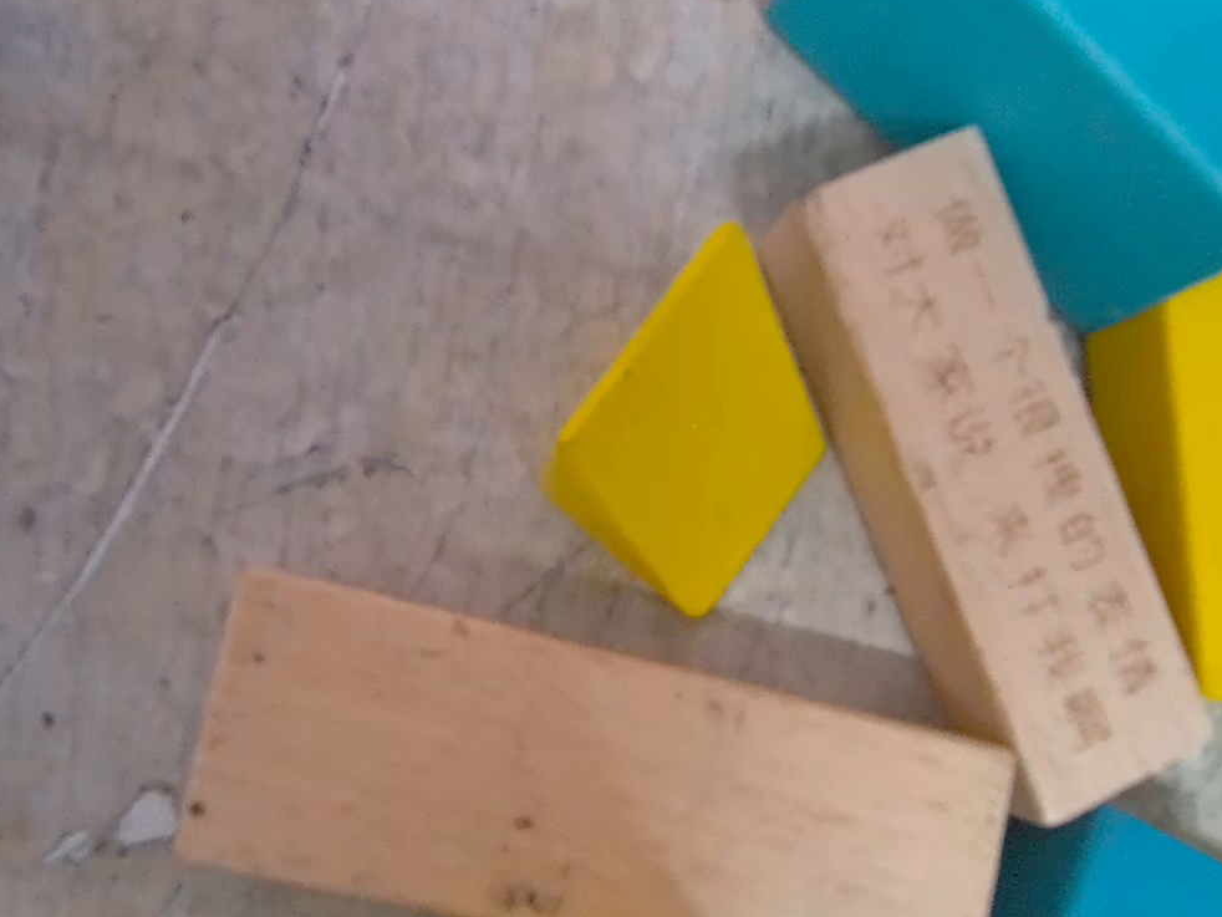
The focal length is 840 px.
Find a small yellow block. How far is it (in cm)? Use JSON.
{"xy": [687, 453], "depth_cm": 9.0}
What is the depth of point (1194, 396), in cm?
10.1
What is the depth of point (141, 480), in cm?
9.9
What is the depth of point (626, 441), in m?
0.08
